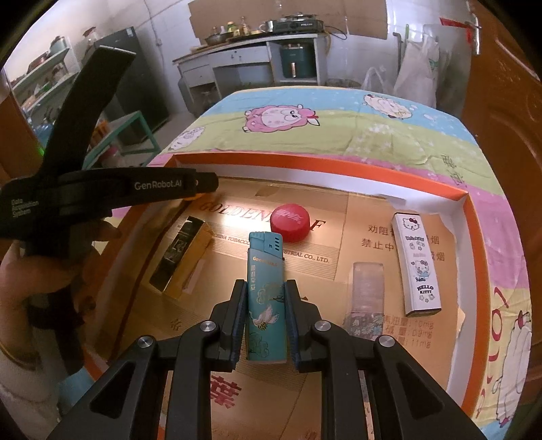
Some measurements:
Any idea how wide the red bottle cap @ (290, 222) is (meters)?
Looks like 0.03 m.

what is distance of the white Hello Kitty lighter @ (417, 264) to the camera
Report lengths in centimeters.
It's about 11 cm away.

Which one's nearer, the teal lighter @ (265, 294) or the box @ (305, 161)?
Closer: the teal lighter

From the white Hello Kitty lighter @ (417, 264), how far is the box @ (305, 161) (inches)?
Around 5 in, point to point.

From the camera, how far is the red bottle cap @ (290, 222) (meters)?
Estimated at 0.15 m.

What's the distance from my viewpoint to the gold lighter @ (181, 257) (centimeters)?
Looks like 14 cm.

